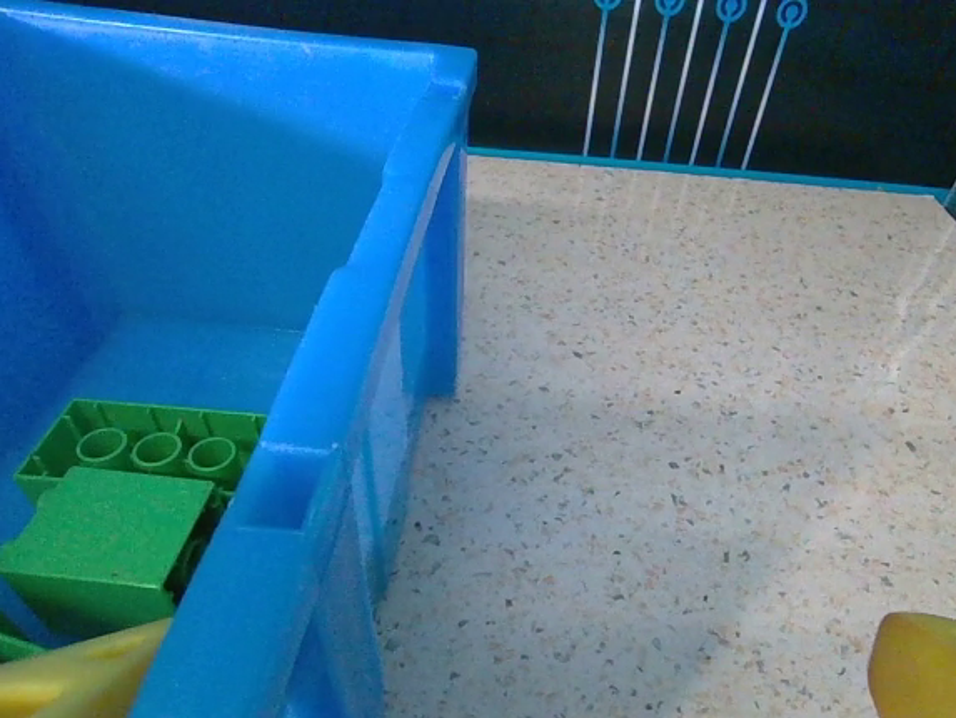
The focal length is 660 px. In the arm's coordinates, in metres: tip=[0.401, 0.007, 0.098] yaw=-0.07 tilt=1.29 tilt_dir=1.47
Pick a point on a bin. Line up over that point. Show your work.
Bin: pixel (231, 201)
Spot straight below the gripper: below the image
Error right in the image: about -0.105 m
Error up in the image: about 0.168 m
Image right, in the arm's axes = (cos(yaw), sin(yaw)) = (cos(-0.07), sin(-0.07)) = (0.998, -0.070)
Image up, in the arm's axes = (-sin(yaw), cos(yaw)) = (0.070, 0.998)
Move = error right * image right + error up * image up = -0.105 * (0.998, -0.070) + 0.168 * (0.070, 0.998) = (-0.093, 0.175) m
Target = tip + move = (0.401, 0.007) + (-0.093, 0.175) = (0.308, 0.182) m
Length of the move = sqrt((-0.093)^2 + 0.175^2) = 0.198 m
Lined up to begin with (within 0.02 m)? 0.198 >= 0.02, so no
